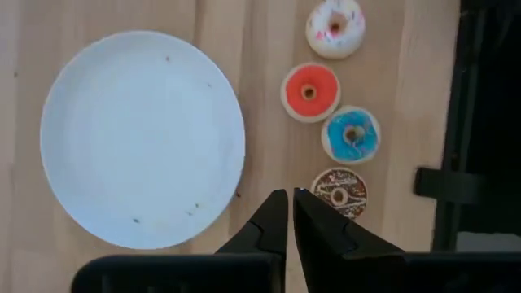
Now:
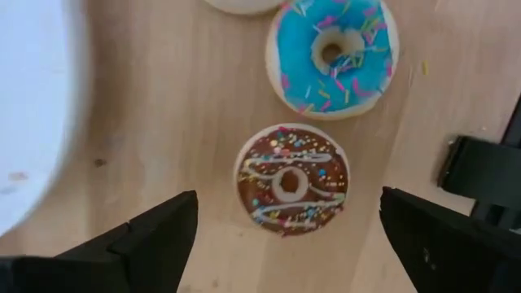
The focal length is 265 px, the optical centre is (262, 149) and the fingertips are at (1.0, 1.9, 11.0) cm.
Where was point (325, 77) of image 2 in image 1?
[350, 146]
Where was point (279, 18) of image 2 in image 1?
[326, 124]
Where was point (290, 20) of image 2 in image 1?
[332, 125]
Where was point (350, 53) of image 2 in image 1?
[359, 135]
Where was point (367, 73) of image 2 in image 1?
[367, 143]
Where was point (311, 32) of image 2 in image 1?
[342, 129]
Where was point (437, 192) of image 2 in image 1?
[415, 196]
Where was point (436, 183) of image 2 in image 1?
[413, 192]
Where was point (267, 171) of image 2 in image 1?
[328, 190]
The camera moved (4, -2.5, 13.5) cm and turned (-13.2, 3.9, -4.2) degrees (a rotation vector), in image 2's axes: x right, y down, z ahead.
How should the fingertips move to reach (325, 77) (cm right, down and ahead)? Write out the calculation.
Match in image 1: (350, 146)
Lens distortion: small, but there's too little parallax to triangulate reliably
Depth ≈ 9.4 cm
Right of the camera = (x − centre x) × depth / focal length = (325 − 262) × 9.4 / 265 = 2.2 cm
Down from the camera = (y − centre y) × depth / focal length = (77 − 149) × 9.4 / 265 = -2.6 cm
Offset = (right, down, depth) − fingertips = (2.2, -2.6, 9.4) − (1.0, 1.9, 11.0) = (1.2, -4.5, -1.6) cm
Between the fingers? no
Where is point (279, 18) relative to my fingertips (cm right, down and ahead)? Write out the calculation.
Match in image 1: (326, 124)
Lens distortion: small
Without the rotation = (326, 124) rotated by (13.2, -3.9, 4.2) degrees = (314, 65)
Disparity in y = 65 − 18 = 47 px
Pixels from centre = 65 − 149 = -84 px
Depth = (focal length × move down − pixels from centre × move ahead) / disparity = (265 × (-2.5) − (-84) × 13.5) / 47 = (-662.5 − (-1134)) / 47 = 471.5 / 47 = 10.0 cm
Right of the camera = (x − centre x) × depth / focal length = (279 − 262) × 10.0 / 265 = 0.6 cm
Down from the camera = (y − centre y) × depth / focal length = (18 − 149) × 10.0 / 265 = -4.9 cm
Offset = (right, down, depth) − fingertips = (0.6, -4.9, 10.0) − (1.0, 1.9, 11.0) = (-0.4, -6.8, -1.0) cm
Between the fingers? no
